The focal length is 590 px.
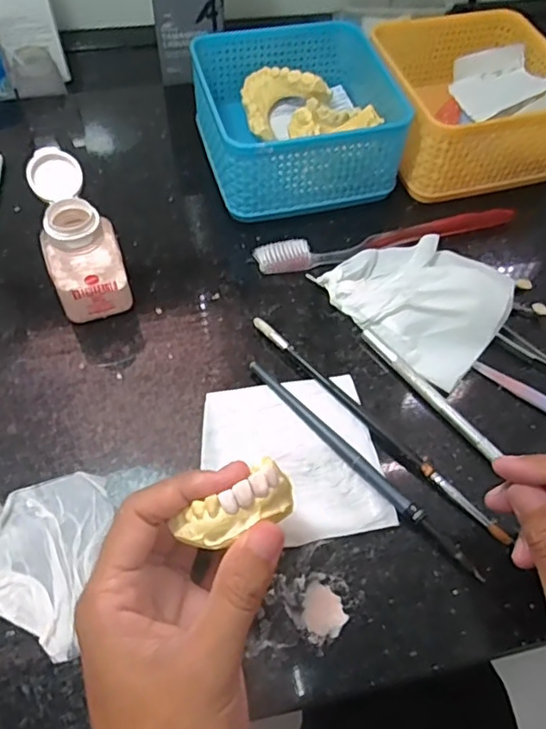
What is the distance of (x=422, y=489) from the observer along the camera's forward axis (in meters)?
0.32

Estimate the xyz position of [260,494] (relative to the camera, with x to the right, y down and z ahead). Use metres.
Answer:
(-0.005, 0.051, 0.229)

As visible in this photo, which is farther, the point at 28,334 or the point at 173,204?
the point at 173,204

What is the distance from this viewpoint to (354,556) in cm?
29.3

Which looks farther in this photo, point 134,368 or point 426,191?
point 426,191

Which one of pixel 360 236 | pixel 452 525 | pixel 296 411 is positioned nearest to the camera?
pixel 452 525

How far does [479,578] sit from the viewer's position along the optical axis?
286 millimetres

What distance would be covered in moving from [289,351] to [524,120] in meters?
0.23

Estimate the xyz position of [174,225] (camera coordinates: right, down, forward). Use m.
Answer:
(-0.069, -0.097, 0.419)

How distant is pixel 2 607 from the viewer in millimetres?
275

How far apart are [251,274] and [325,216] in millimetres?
79

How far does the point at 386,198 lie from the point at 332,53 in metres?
0.12

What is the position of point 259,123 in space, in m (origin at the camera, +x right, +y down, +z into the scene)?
(-0.010, -0.178, 0.446)

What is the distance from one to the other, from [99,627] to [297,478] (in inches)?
5.08

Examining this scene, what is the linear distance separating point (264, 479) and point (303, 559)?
0.08 meters

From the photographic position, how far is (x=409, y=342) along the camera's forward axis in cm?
35.9

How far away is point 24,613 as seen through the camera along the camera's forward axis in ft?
0.90

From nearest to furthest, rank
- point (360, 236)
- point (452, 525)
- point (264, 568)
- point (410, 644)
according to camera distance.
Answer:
point (264, 568) → point (410, 644) → point (452, 525) → point (360, 236)

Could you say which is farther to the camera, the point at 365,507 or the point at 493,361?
the point at 493,361

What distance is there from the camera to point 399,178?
17.49 inches

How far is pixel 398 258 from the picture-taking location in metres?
0.39

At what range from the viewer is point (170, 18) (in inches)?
18.38

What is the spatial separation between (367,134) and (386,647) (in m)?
0.31
